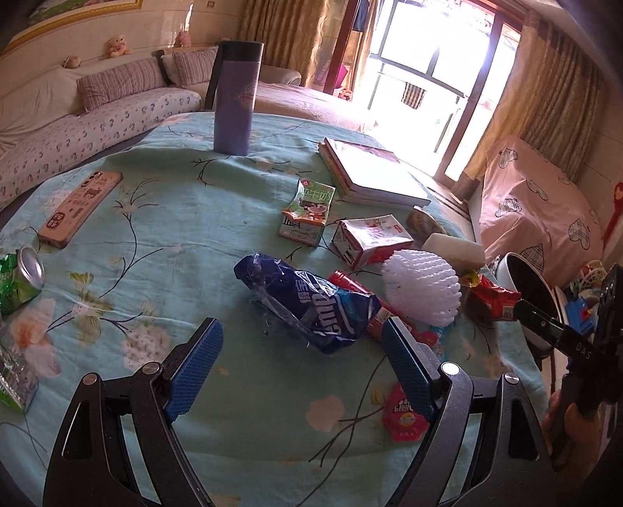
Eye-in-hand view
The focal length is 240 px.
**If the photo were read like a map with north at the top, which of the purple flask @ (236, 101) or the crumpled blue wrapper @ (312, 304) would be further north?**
the purple flask

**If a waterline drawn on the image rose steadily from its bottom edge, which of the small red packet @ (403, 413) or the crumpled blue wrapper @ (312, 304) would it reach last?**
the crumpled blue wrapper

